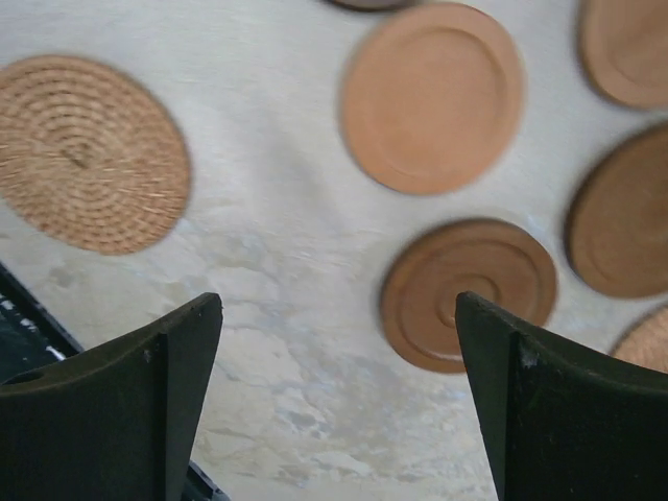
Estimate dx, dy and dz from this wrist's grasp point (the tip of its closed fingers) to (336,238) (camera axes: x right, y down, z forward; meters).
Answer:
(-0.001, -0.026, 0.086)

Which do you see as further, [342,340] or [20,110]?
[342,340]

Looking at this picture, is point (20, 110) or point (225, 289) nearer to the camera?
point (20, 110)

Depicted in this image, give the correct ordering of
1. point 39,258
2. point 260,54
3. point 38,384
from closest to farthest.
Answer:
point 38,384
point 260,54
point 39,258

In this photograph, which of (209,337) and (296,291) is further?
(296,291)

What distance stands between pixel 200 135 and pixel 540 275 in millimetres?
207

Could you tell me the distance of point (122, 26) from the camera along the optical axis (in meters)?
0.181

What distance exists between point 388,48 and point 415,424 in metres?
0.259

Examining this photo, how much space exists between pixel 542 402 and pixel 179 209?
0.191 metres

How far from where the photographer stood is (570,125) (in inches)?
8.41

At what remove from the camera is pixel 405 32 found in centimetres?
18.4

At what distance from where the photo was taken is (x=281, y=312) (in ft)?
0.842

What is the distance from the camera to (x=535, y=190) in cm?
22.9

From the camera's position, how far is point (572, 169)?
225 mm

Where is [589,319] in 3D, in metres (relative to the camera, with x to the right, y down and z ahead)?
(0.168, 0.043, 0.276)

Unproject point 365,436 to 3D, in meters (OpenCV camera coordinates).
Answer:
(0.019, 0.139, 0.315)

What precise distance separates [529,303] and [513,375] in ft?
0.558

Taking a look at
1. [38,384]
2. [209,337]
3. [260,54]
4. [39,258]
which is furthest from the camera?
[39,258]

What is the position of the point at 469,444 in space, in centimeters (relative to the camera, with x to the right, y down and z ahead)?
(10.3, 15.1, 32.7)

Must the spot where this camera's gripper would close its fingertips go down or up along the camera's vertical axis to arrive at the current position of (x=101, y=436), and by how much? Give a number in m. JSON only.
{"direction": "down", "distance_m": 0.018}

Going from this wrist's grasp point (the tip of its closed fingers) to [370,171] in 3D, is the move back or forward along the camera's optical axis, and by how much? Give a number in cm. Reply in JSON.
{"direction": "forward", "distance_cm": 6.3}

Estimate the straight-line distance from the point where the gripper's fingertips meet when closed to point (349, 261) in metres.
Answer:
0.095

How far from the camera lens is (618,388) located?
6.3 centimetres

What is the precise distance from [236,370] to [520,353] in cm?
21.8

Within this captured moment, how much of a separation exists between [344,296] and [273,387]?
0.291 ft

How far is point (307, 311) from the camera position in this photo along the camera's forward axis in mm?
258

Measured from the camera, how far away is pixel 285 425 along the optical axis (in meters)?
0.303
